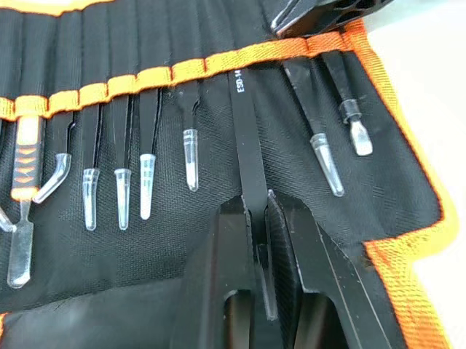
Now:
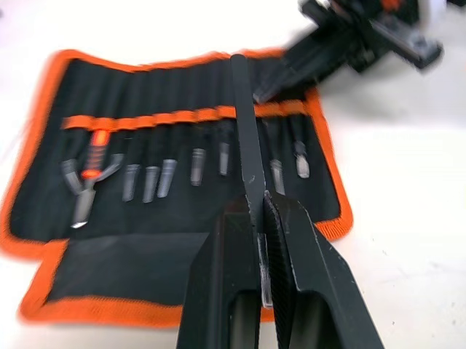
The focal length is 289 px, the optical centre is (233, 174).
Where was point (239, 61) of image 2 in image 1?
out of view
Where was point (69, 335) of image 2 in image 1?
out of view
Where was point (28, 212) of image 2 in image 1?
out of view
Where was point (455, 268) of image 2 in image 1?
out of view
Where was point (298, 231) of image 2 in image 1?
on the gripper
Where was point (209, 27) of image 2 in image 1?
out of view
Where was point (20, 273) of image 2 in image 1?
out of view
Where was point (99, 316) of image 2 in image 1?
out of view
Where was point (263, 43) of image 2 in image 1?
out of view
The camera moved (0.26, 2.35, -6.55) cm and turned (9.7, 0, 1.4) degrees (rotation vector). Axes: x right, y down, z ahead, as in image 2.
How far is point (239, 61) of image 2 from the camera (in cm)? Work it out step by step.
Same point in image 1: out of view, so can't triangulate
Estimated depth ≈ 13.9 cm
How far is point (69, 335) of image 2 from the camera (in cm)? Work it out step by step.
Same point in image 1: out of view, so can't triangulate
Estimated depth ≈ 15.1 cm
